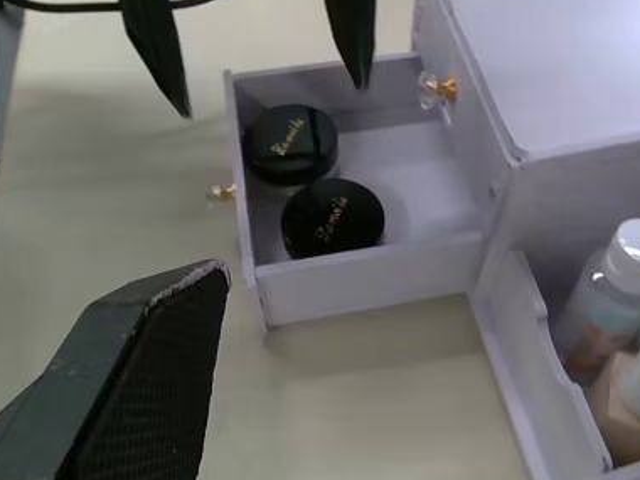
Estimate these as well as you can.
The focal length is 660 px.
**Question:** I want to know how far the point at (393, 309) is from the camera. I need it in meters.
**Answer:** 0.350

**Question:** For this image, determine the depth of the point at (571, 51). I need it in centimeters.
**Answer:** 29.4

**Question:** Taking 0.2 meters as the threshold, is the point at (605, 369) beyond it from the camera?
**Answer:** yes

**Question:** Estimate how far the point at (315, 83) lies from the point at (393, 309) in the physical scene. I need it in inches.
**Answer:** 5.4

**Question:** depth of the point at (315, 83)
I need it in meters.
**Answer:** 0.384

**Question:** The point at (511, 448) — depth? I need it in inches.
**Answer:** 12.0

